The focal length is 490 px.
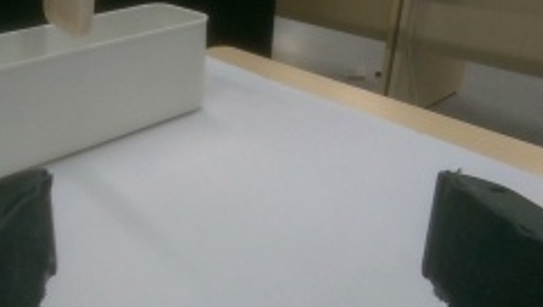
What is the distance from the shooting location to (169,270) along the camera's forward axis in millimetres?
300

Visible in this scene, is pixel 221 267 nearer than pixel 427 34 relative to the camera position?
Yes

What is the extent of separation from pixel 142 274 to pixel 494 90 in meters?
2.381

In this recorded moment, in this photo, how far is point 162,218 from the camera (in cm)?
34.5

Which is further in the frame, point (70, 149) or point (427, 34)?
point (427, 34)

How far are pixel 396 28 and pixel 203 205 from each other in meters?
1.647

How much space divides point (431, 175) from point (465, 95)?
2.087 metres

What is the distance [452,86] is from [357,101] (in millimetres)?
1895

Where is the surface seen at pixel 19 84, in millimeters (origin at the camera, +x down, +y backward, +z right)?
(-54, -352, -194)

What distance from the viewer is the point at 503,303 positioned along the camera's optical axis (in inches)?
3.43

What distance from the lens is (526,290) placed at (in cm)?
8.2

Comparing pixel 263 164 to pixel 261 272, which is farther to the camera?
pixel 263 164

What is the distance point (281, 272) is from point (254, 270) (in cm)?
1.7

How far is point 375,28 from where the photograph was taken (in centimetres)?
190.9

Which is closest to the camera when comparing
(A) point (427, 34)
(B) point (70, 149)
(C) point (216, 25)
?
(B) point (70, 149)

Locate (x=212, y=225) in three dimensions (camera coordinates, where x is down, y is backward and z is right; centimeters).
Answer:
(5.1, -34.2, -4.3)

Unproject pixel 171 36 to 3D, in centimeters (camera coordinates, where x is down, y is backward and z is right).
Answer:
(-10.6, -43.7, -9.1)

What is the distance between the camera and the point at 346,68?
2.589 m

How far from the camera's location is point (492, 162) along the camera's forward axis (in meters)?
0.438

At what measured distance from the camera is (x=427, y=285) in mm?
303

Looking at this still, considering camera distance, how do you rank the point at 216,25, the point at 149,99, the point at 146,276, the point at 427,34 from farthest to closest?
the point at 427,34 → the point at 216,25 → the point at 149,99 → the point at 146,276

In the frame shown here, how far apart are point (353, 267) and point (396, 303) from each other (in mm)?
34

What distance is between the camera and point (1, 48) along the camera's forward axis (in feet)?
1.372
